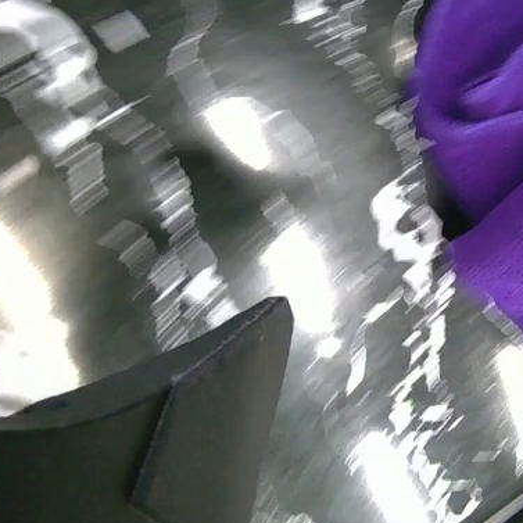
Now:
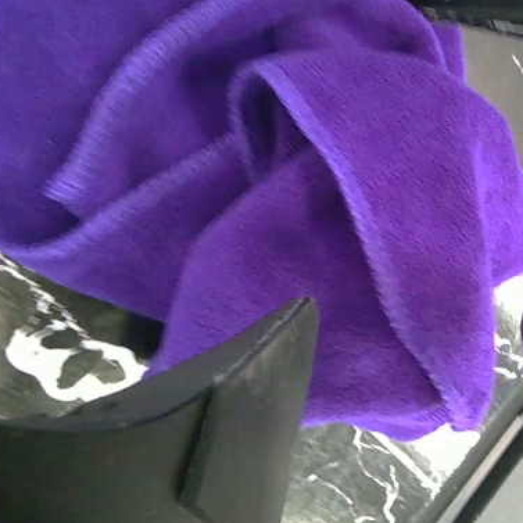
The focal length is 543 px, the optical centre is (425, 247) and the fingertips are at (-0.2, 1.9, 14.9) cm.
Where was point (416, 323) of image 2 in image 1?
out of view
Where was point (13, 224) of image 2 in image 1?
[435, 107]
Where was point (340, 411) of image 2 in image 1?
out of view
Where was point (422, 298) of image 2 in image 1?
out of view
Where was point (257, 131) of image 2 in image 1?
out of view
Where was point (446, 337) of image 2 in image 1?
out of view
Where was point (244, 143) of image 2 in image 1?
out of view
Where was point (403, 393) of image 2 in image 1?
out of view
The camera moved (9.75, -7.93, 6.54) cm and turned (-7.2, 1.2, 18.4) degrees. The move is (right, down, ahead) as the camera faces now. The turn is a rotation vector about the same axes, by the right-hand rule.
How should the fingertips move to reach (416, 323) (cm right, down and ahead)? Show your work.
In image 1: out of view, so can't triangulate
Estimated depth ≈ 14.9 cm
Right of the camera = (x - centre x) · depth / focal length = (416 - 425) · 14.9 / 543 = -0.2 cm
Down from the camera = (y - centre y) · depth / focal length = (323 - 247) · 14.9 / 543 = 2.1 cm
Offset = (right, down, depth) - fingertips = (-0.2, 2.1, 14.9) - (-0.2, 1.9, 14.9) = (0.0, 0.2, 0.0) cm
If I closed now, would that point be between the fingertips? yes
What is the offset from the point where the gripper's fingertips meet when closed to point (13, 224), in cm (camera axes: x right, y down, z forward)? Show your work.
In image 1: (435, 107)
Lens distortion: small
Without the rotation = (435, 107) rotated by (7.2, -1.2, -18.4) degrees = (366, 39)
Disparity in x = 366 - 13 = 353 px
Pixels from centre = 366 - 425 = -59 px
Depth = (focal length · move right - pixels from centre · move ahead) / disparity = (543 · 9.75 - (-59) · 6.54) / 353 = (5294.25 - (-385.86)) / 353 = 5680.11 / 353 = 16.1 cm
Right of the camera ≈ -12.4 cm
Down from the camera ≈ -0.7 cm
Offset = (right, down, depth) - fingertips = (-12.4, -0.7, 16.1) - (-0.2, 1.9, 14.9) = (-12.2, -2.6, 1.2) cm
If I closed now, would that point be between the fingertips? no
